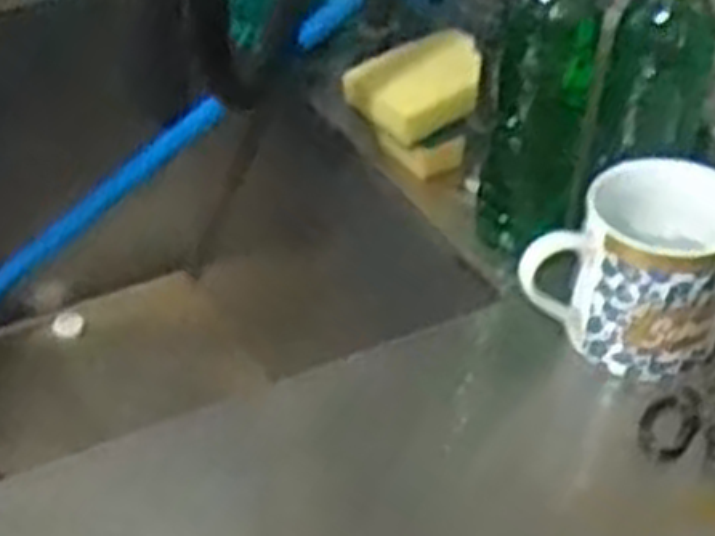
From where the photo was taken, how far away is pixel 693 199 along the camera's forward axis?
0.754 metres

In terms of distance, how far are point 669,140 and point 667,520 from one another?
222 millimetres

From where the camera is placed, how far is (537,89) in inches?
30.99

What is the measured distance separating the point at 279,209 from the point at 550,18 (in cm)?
54.1

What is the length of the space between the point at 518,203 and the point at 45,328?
24.51 inches

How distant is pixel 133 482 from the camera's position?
726 mm

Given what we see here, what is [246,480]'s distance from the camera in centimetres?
74.3

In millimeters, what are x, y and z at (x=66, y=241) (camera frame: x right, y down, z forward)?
(-281, -26, 1222)

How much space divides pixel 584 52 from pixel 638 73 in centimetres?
3.5

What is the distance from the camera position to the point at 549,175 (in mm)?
817

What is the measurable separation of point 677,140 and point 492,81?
120 mm

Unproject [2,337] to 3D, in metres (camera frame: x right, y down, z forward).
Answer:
(-0.361, 0.070, 1.271)

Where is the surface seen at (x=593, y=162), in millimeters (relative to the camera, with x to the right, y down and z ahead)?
(140, -62, 792)

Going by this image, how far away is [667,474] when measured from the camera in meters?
0.735

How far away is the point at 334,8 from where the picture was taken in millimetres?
1015

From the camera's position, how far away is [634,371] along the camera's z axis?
29.99 inches

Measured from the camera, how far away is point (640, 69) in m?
0.755
